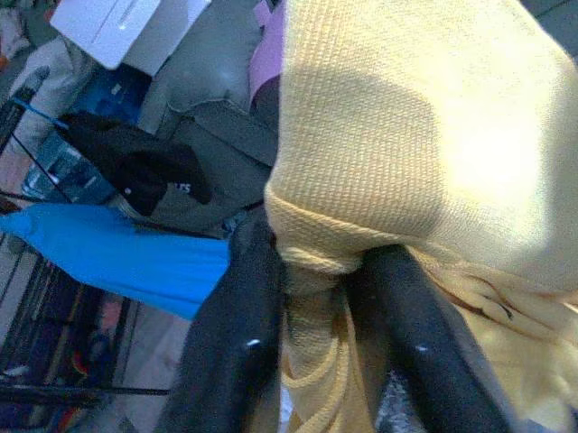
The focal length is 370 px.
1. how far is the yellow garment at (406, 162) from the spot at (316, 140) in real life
1.8 cm
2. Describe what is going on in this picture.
Two dark gripper fingers are holding a gathered piece of yellow textured fabric close to the camera. Behind it is a cluttered area with a bright blue cloth, a black item with pale lettering, a dark grey padded surface and a white box-like object.
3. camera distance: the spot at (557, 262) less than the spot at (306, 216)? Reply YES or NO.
NO
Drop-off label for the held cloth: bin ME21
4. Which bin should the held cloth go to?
Bin ME21
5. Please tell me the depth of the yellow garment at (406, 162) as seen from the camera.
7.0 cm
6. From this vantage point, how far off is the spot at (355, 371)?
8.5 cm
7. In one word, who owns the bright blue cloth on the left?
Unknown
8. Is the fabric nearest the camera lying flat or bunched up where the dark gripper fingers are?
It is bunched up and pinched together between the fingers.
